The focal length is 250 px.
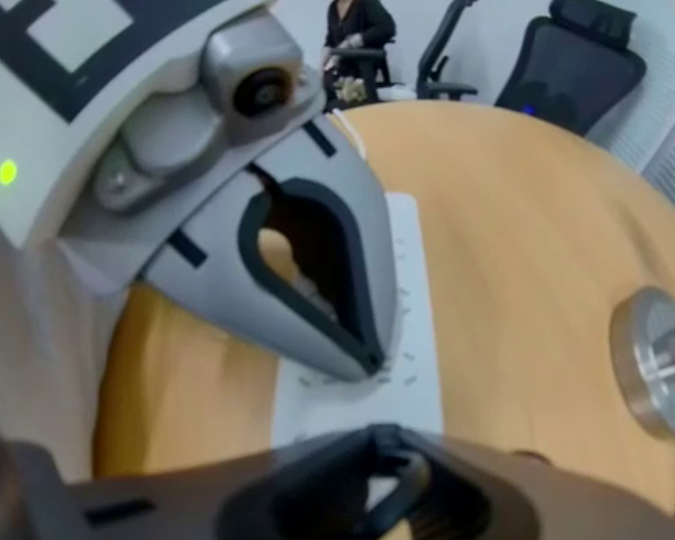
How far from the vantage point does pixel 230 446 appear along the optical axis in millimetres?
136

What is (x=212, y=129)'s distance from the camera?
88 mm

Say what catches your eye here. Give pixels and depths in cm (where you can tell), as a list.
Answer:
- strip (408, 266): 16.5 cm
- person (352, 9)

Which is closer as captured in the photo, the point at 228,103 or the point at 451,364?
the point at 228,103

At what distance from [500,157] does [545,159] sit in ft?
0.32

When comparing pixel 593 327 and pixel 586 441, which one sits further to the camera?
pixel 593 327

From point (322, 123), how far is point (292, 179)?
0.03 metres

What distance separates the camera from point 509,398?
12.3 cm

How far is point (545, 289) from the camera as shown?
168mm

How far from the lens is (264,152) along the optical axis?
0.11 metres

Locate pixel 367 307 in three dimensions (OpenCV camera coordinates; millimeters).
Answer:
(14, 18, 118)

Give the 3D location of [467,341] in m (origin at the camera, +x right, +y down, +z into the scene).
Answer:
(0.090, 0.048, 0.151)

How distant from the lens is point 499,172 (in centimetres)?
27.2

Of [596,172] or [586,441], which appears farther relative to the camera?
[596,172]

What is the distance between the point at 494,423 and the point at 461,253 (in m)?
0.14

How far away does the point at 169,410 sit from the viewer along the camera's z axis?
0.504 feet

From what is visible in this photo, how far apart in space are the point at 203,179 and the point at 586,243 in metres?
0.34

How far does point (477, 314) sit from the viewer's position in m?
0.16
